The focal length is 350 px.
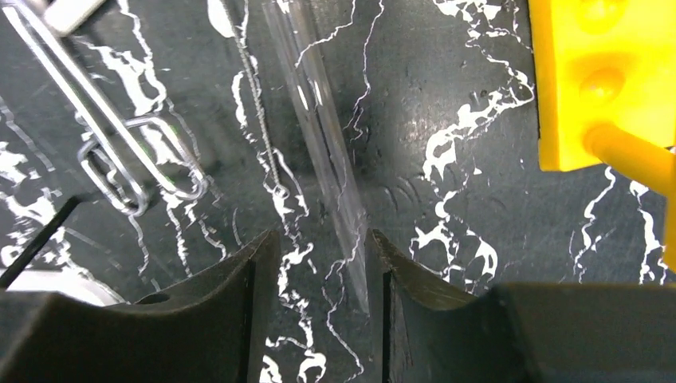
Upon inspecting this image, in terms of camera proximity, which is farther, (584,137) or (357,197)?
(357,197)

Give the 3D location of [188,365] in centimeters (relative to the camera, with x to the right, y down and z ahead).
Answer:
(-2.6, 3.0, 6.0)

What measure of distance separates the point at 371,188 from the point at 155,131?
0.394 feet

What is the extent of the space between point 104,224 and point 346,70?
178 mm

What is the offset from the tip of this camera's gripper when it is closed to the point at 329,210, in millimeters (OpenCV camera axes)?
(3, -9, 50)

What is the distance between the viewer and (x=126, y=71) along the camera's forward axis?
0.556 ft

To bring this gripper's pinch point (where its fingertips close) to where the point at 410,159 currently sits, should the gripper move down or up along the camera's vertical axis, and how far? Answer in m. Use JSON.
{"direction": "up", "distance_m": 0.036}

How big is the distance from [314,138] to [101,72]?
11.1cm

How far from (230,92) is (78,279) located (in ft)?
0.594

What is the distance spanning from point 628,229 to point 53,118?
1.054 ft

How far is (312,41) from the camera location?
0.157 metres

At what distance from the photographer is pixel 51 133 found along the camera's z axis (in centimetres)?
18.9

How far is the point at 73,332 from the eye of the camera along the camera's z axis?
0.124 feet

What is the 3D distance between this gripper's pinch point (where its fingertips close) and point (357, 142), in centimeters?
5.6

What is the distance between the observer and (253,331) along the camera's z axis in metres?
0.104

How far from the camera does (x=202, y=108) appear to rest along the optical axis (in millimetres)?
176

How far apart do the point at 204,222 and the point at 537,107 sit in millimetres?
191

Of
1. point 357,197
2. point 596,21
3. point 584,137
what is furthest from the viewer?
point 357,197

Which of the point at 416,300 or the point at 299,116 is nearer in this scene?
the point at 416,300

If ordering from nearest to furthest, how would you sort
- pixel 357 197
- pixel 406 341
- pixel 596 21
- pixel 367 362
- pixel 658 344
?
pixel 658 344, pixel 406 341, pixel 596 21, pixel 357 197, pixel 367 362

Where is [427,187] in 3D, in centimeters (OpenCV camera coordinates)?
(4.8, -0.4, 18.7)

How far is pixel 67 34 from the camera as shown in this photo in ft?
0.530

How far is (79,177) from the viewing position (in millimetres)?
201

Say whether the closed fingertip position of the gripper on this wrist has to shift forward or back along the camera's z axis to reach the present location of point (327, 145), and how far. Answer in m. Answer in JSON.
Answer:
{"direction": "forward", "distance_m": 0.031}

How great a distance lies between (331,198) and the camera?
19.5 cm

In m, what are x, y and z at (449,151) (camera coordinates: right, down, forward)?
(0.057, -0.022, 0.177)

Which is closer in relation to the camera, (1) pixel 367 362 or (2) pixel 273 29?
(2) pixel 273 29
